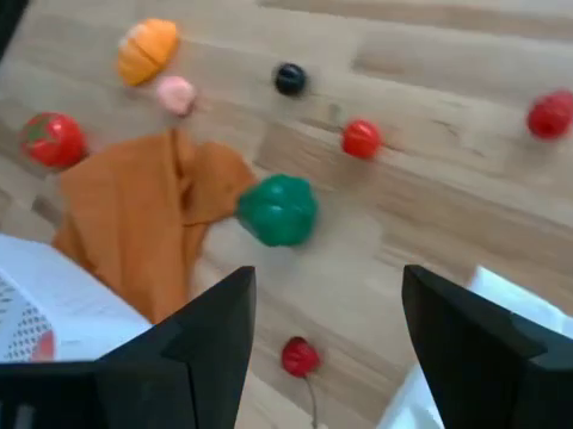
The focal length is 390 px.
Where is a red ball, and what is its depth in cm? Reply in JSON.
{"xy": [554, 109], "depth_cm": 20.1}
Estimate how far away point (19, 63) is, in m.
0.50
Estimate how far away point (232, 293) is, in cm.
8.6
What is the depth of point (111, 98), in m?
0.40
